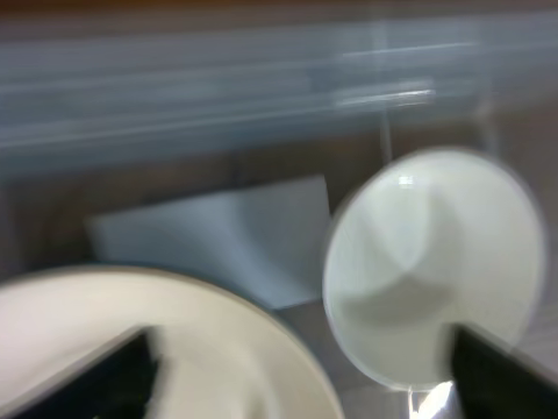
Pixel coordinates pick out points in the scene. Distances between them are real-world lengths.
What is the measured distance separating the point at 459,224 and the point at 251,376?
0.148 m

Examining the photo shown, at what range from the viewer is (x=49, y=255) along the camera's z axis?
200 mm

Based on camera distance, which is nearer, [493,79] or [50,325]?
[50,325]

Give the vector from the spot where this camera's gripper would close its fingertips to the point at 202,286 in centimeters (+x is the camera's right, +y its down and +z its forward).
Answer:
(-3.6, -0.4, 5.5)

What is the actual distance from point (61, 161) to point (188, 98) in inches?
2.78

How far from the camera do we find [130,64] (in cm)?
19.7

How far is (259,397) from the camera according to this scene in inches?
7.81

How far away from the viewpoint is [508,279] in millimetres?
207

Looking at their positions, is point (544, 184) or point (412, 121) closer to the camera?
point (412, 121)

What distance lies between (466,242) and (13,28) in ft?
0.871

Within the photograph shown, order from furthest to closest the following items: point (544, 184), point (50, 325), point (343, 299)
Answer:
point (544, 184), point (343, 299), point (50, 325)

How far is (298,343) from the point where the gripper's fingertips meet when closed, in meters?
0.071

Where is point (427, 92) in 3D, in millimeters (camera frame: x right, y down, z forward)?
(91, -71, 224)

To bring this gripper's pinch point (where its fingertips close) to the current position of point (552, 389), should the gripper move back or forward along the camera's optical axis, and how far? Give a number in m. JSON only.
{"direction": "back", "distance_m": 0.037}

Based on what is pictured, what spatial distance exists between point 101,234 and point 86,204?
0.017 m

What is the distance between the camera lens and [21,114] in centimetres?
19.2

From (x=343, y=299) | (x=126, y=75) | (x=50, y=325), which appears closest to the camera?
(x=50, y=325)

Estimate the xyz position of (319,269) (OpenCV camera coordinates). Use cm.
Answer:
(2.4, 3.6, 22.3)

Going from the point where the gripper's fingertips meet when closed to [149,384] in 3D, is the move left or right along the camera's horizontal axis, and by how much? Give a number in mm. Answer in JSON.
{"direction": "left", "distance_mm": 39}

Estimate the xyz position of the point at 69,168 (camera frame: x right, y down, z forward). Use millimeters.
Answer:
(-105, -21, 197)

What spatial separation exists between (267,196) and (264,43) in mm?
83

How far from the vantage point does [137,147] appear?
0.659 ft

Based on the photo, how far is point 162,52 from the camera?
198 millimetres

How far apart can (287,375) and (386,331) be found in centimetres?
7.3

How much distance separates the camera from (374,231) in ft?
0.738

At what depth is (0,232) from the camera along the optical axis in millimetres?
195

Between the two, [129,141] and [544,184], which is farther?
[544,184]
